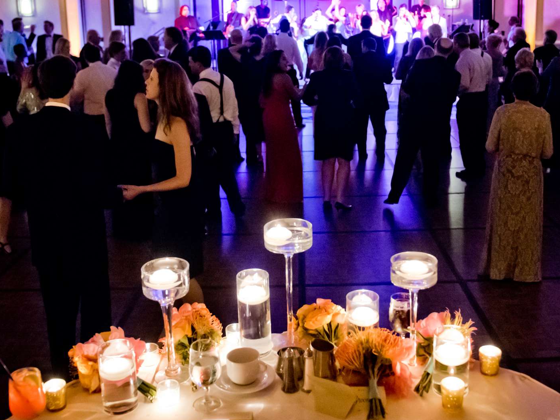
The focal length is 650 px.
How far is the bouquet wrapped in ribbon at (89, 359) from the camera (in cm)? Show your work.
Edge pixels: (81, 384), (144, 342)
True size ≈ 23.5 cm
Size in the image = √((144 − 81)² + (384 − 342)²) = 76 px
Distance = focal length × true size / size in the image = 650 × 23.5 / 76 = 201.0 cm
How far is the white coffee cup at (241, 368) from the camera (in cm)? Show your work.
Edge pixels: (243, 347), (243, 385)
True size ≈ 11.6 cm
Size in the image = 385 − 347 = 38 px
Distance = focal length × true size / size in the image = 650 × 11.6 / 38 = 198.4 cm
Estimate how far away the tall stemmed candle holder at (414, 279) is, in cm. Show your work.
Edge pixels: (413, 251), (413, 328)
True size ≈ 25.4 cm
Size in the image = 328 − 251 = 77 px
Distance = focal length × true size / size in the image = 650 × 25.4 / 77 = 214.4 cm
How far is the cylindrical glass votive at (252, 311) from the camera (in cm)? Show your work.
Edge pixels: (255, 268), (260, 354)
True size ≈ 29.9 cm
Size in the image = √((260 − 255)² + (354 − 268)²) = 86 px
Distance = focal length × true size / size in the image = 650 × 29.9 / 86 = 226.0 cm
